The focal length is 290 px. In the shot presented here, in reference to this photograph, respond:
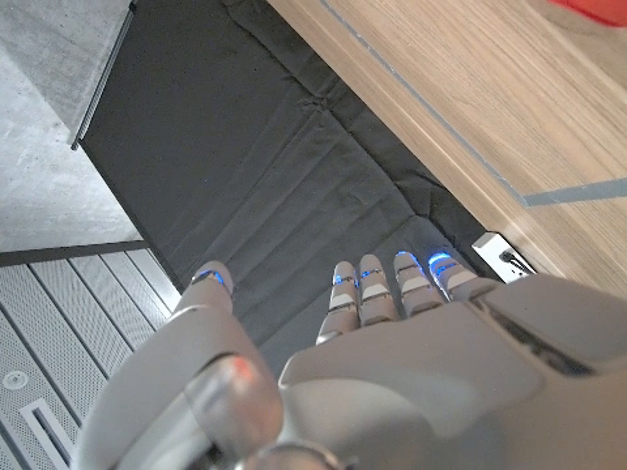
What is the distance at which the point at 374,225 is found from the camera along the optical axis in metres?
0.819

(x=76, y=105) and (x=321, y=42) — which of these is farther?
(x=76, y=105)

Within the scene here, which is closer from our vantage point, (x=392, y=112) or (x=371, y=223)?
(x=392, y=112)

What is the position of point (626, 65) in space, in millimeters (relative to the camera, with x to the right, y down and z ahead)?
(185, -92, 188)

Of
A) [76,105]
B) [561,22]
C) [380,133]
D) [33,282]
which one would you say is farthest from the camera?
[33,282]

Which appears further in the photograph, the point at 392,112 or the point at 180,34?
the point at 180,34

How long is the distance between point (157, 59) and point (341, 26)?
87.2 cm

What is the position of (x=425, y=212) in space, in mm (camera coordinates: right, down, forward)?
(289, -53, 777)

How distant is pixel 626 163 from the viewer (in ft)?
0.787

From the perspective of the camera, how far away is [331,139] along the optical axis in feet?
2.790

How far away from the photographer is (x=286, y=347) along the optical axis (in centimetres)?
90.4

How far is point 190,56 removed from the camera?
997 mm

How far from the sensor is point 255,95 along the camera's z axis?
91.6 cm

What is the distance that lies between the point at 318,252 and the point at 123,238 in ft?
5.764

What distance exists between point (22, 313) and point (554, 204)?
6.110ft

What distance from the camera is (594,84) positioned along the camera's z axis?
21.3 cm

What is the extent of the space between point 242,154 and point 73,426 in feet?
4.011

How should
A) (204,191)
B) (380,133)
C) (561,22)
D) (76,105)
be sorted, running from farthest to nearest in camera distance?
(76,105) > (204,191) > (380,133) > (561,22)

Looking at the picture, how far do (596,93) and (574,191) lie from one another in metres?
0.133

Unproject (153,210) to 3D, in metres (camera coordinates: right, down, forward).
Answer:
(-0.613, -0.084, 1.077)

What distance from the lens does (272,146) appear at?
0.910m

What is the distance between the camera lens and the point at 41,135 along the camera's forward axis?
1125 millimetres

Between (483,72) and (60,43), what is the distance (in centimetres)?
132.7
